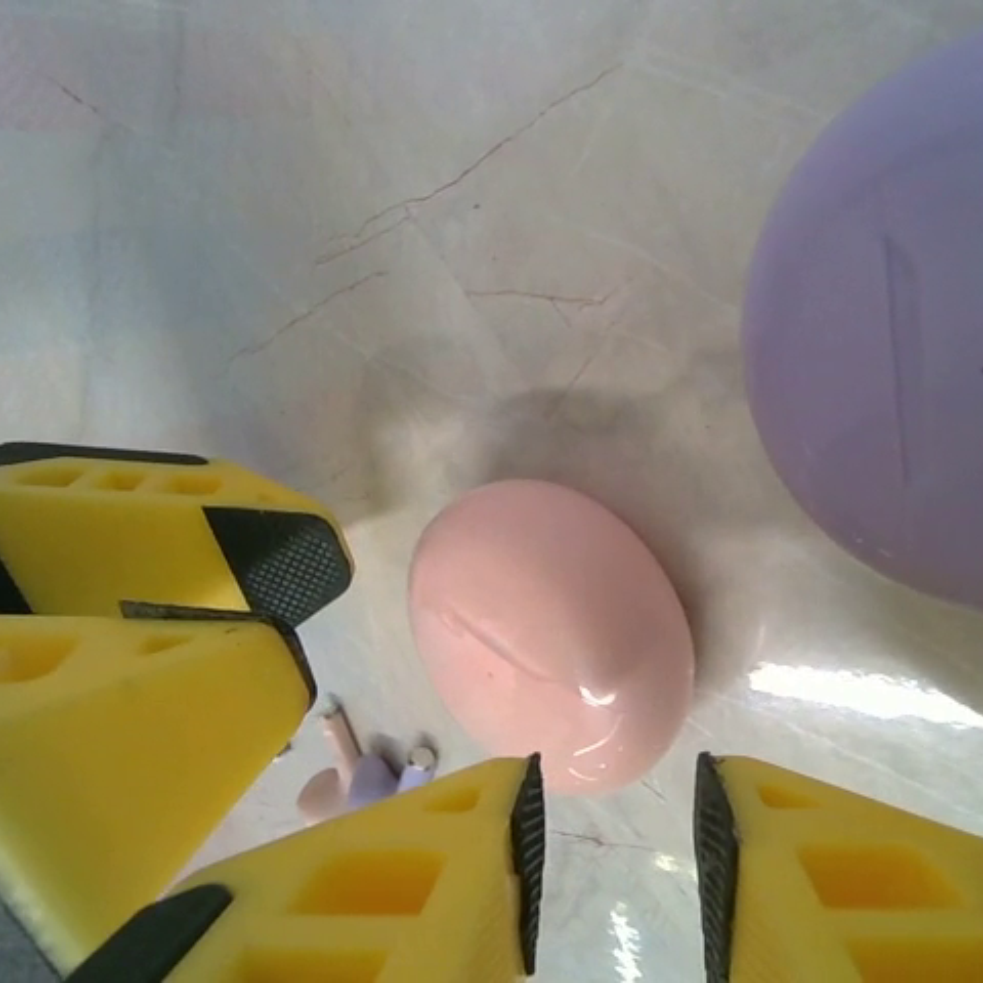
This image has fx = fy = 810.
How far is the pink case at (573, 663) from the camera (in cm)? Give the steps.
Real span ~ 4.6 cm
Edge pixels: (459, 500), (647, 769)
Apparent span = sqrt((647 - 459)**2 + (769 - 500)**2) = 328 px
Distance = focal length * real span / apparent span = 810 * 4.6 / 328 = 11.4 cm
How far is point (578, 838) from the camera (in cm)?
15.5
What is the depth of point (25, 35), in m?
0.19
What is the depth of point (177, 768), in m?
0.10
